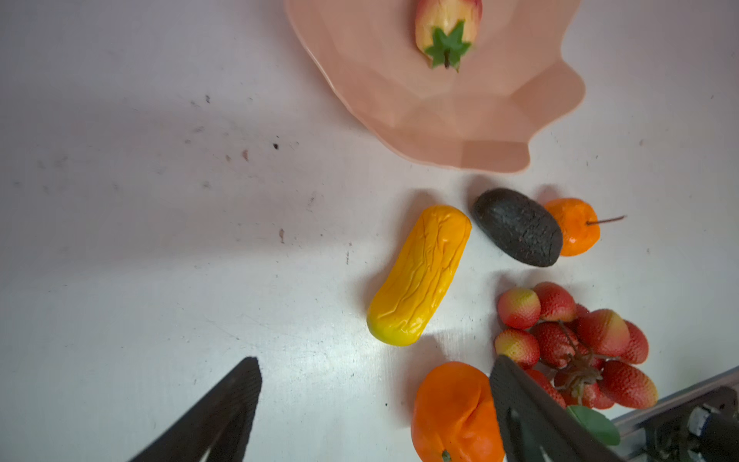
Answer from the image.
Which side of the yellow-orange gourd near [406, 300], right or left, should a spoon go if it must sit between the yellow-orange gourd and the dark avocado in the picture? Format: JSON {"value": "right"}
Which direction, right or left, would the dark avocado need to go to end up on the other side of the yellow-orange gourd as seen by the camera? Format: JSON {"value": "left"}
